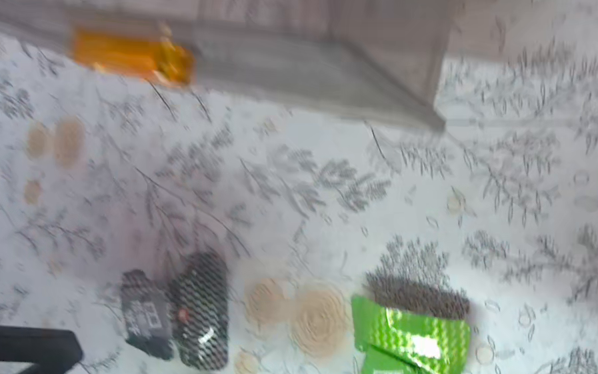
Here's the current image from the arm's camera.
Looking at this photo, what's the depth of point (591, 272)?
17.5 cm
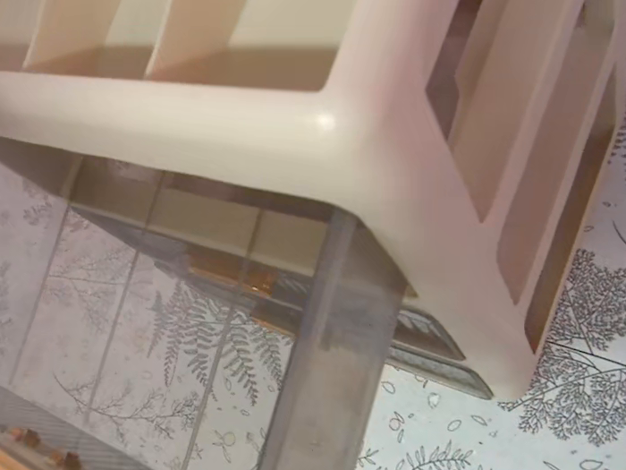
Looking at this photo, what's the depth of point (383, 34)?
11.8 cm
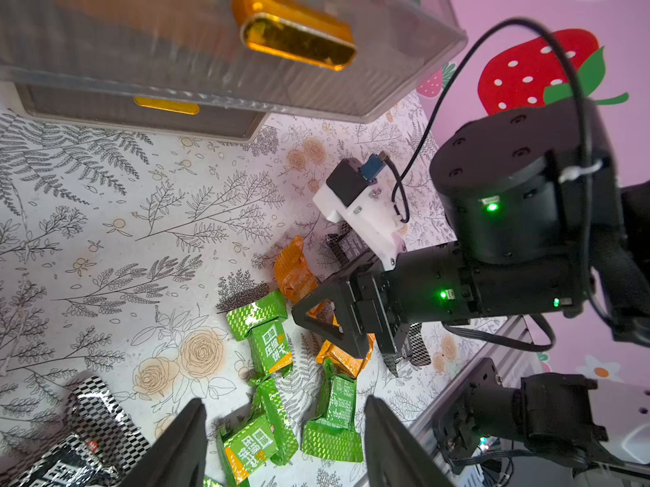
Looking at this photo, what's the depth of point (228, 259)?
26.0 cm
